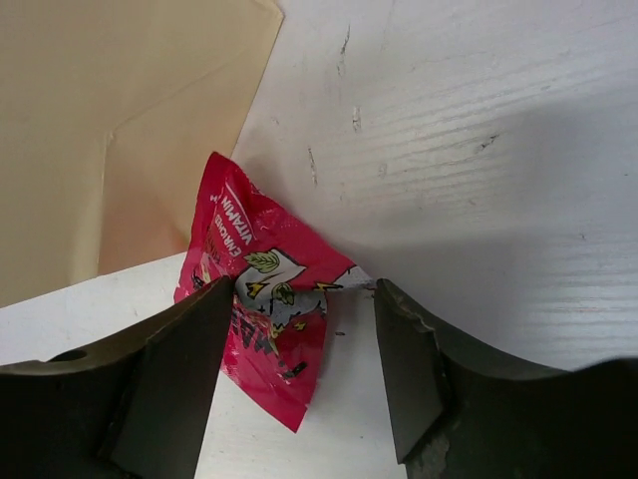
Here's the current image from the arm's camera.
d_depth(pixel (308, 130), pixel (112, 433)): 0.086 m
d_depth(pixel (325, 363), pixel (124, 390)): 0.102 m
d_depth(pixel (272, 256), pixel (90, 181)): 0.034 m
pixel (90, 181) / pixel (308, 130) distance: 0.078 m
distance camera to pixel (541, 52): 0.113 m
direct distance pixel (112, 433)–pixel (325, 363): 0.113 m
